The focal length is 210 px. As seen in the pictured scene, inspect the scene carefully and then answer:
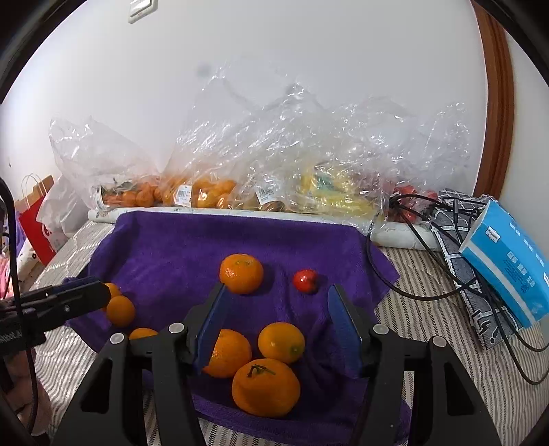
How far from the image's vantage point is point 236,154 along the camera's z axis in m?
0.33

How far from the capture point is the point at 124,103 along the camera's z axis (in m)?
0.33

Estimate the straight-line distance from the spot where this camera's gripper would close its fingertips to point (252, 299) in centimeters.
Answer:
7.8

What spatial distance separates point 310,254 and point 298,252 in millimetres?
15

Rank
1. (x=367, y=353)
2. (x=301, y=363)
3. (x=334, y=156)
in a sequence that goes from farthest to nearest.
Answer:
(x=334, y=156) → (x=301, y=363) → (x=367, y=353)

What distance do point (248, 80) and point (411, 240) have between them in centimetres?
37.0

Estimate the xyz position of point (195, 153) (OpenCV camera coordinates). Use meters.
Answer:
(-0.150, -0.145, 0.342)

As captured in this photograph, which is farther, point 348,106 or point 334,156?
point 348,106

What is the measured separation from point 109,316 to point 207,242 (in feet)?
0.52

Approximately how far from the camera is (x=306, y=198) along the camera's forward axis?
0.869ft

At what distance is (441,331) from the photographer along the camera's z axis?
145 millimetres

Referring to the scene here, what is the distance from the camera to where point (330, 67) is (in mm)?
277

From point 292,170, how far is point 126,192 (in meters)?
0.36

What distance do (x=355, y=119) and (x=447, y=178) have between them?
252mm

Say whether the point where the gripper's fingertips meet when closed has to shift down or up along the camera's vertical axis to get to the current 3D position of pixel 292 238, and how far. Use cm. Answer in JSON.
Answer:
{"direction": "up", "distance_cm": 3.0}

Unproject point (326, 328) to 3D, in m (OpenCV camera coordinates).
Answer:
(0.041, 0.081, 0.165)

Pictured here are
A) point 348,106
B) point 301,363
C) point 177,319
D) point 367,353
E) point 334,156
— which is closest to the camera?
point 367,353

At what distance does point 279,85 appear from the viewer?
1.013 feet

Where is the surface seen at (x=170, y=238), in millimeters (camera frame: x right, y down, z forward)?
(-155, 7, 274)

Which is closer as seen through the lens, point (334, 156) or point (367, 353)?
point (367, 353)

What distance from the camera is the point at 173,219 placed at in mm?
276

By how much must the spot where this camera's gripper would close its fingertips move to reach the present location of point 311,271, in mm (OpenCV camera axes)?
(29, -1, 64)

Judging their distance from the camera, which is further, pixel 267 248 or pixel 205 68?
pixel 205 68

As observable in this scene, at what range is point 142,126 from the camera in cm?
36.1

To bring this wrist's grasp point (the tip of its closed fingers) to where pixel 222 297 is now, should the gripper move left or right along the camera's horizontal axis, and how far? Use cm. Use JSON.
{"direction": "left", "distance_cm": 2.9}

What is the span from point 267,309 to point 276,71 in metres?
0.37

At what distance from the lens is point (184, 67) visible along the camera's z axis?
0.29 metres
